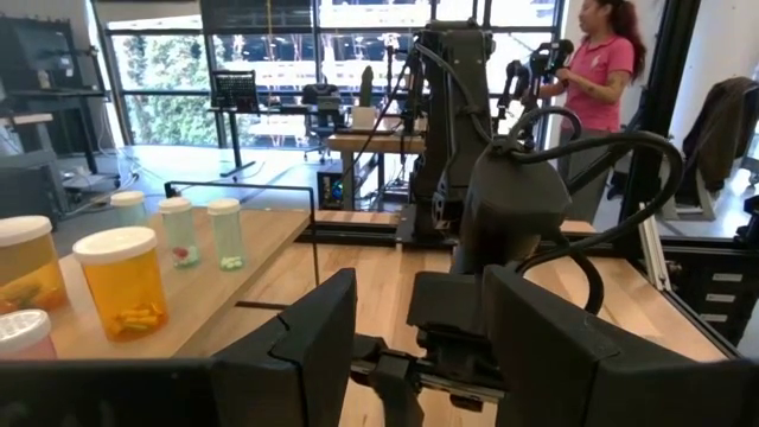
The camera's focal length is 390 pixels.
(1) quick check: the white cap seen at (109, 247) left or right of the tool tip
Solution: Left.
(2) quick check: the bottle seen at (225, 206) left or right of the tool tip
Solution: Left.
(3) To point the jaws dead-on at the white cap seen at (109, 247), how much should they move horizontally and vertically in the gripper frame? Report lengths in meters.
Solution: Left by 0.181 meters and down by 0.043 meters.
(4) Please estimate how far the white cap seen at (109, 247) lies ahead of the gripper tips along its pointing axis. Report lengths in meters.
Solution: 0.119 meters.
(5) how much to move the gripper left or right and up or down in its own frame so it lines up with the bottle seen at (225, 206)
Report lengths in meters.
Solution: Left by 0.148 meters and down by 0.050 meters.
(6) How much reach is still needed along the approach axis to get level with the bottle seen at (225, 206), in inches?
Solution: 8.6 inches.
